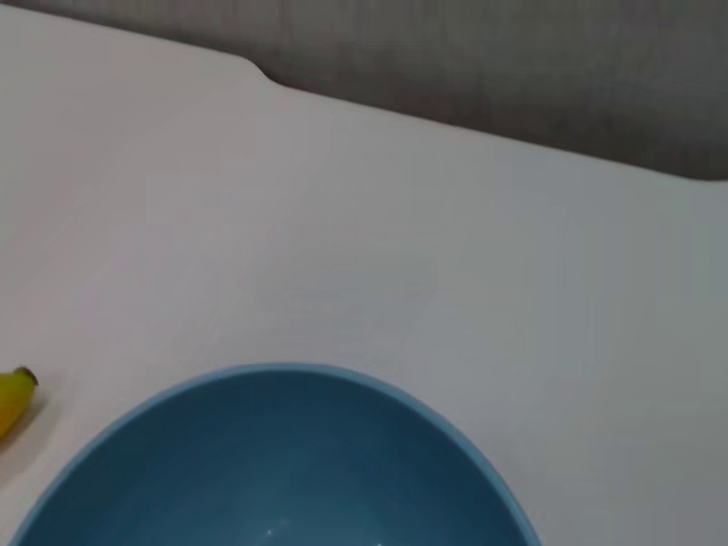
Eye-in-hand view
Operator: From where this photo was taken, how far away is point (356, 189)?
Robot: I'd say 44.1cm.
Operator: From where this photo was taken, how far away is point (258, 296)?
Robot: I'd say 38.3cm.
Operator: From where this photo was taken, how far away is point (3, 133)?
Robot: I'd say 50.4cm.
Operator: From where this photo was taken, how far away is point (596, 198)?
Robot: I'd say 42.2cm.
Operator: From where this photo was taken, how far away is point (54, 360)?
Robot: I'd say 36.0cm.
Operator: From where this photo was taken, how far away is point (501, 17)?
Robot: I'd say 45.7cm.
